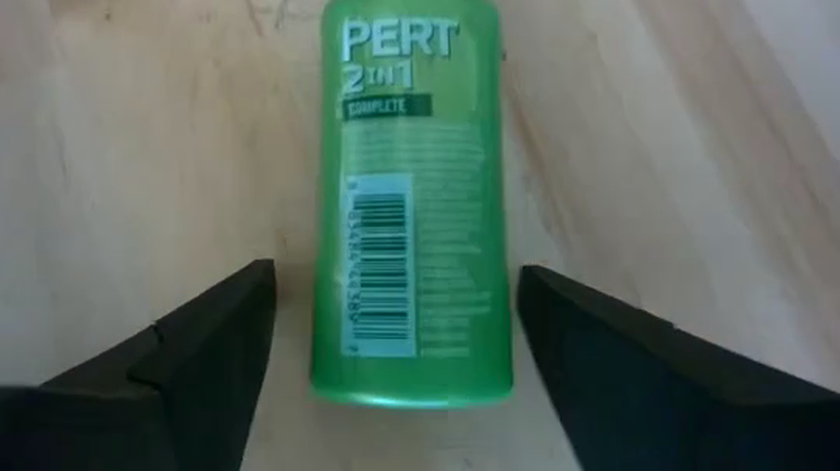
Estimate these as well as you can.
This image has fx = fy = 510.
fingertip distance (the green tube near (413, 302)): 25 millimetres.
